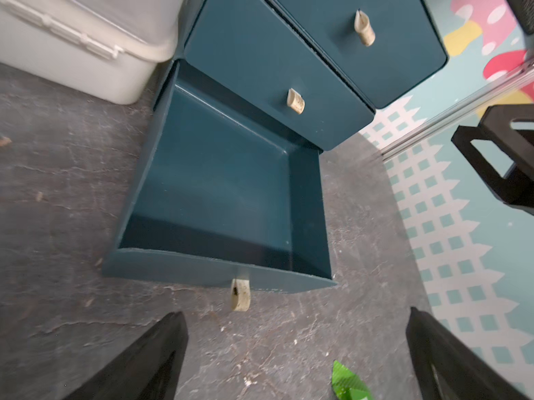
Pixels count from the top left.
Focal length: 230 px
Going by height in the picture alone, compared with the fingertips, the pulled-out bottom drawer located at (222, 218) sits higher.
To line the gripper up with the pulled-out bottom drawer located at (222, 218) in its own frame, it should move 72 millimetres left and 36 millimetres down.
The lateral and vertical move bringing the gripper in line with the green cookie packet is 64 millimetres right and 204 millimetres down.
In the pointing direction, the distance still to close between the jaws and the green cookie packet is 75 millimetres.
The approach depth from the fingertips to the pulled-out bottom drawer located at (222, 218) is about 141 millimetres.
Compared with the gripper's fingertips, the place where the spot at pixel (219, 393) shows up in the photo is lower.
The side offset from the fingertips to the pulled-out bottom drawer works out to 72 millimetres left.
